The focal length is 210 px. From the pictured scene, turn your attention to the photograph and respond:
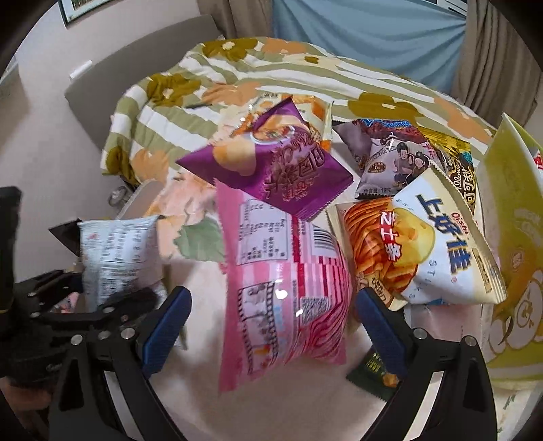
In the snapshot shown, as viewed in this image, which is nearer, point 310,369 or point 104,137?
point 310,369

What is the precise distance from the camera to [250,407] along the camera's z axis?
101mm

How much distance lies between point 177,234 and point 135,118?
0.66m

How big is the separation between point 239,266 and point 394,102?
0.76 meters

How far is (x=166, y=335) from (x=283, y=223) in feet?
0.24

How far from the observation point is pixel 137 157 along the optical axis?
1.845ft

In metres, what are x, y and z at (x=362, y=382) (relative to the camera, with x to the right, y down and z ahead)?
(0.063, 0.106, 0.108)

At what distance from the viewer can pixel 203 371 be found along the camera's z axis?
0.370ft

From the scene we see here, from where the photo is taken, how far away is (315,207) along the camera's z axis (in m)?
0.16

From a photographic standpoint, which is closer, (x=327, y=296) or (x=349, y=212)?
(x=327, y=296)

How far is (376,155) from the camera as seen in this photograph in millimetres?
137

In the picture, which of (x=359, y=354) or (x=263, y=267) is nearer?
(x=263, y=267)

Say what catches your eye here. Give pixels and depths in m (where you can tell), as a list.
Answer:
- yellow-green box [509,237]
- small dark green packet [373,372]: 0.108 m
- purple bag [271,166]
- striped floral quilt [237,71]: 0.714 m
- pink snack bag [284,291]: 0.079 m
- grey bag [390,159]: 0.130 m

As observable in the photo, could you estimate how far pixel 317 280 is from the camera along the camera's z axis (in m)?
0.08

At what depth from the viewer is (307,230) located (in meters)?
0.09

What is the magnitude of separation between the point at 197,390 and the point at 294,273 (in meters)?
0.11

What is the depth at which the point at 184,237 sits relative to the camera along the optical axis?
0.529ft

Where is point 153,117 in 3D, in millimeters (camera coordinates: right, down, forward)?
(-399, -382, 544)
